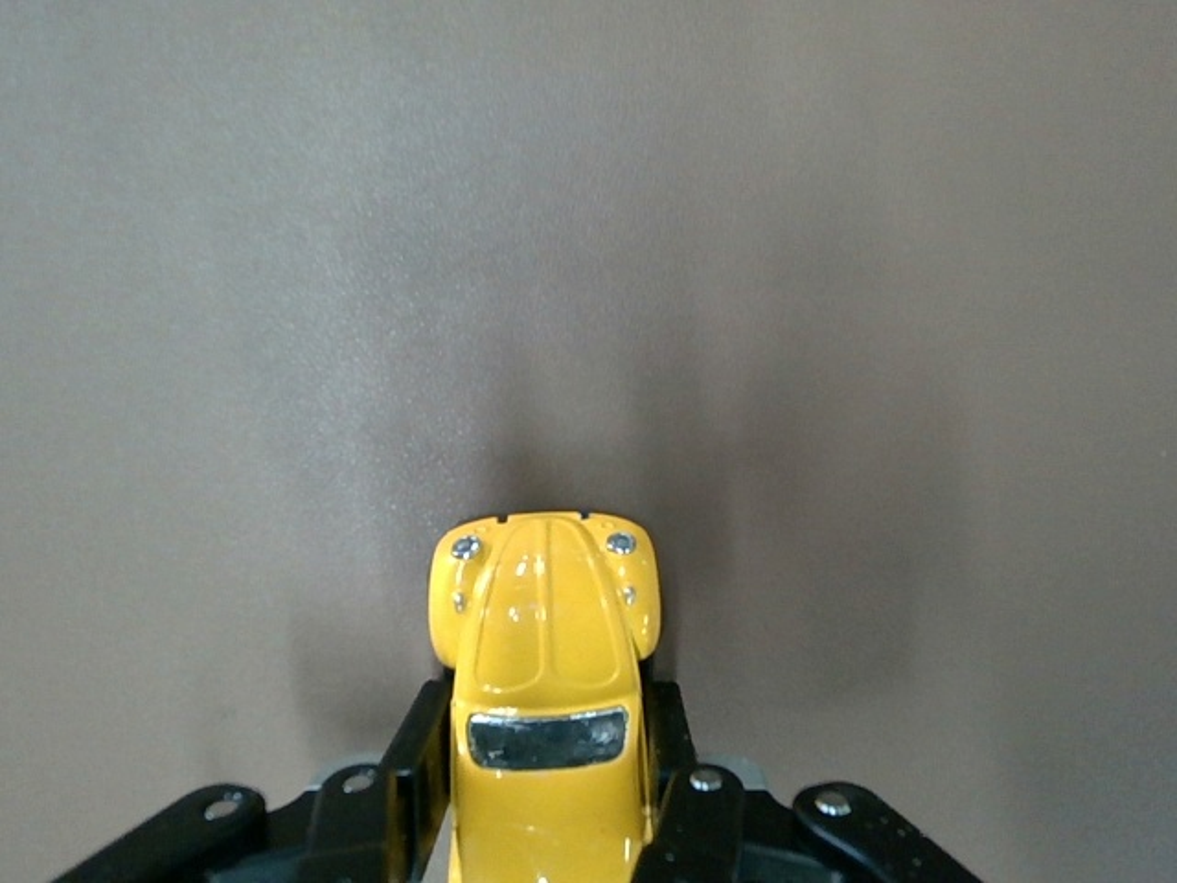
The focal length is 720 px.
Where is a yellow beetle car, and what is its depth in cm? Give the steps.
Location: (545, 606)
Opposite edges: (453, 697), (640, 697)
Apparent span = 640 - 453 = 187 px
Actual span ≈ 3.5 cm
Distance from the camera = focal length × actual span / apparent span = 720 × 3.5 / 187 = 13.5 cm
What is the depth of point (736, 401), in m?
0.158
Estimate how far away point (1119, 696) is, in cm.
17.0
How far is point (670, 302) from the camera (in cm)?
15.5
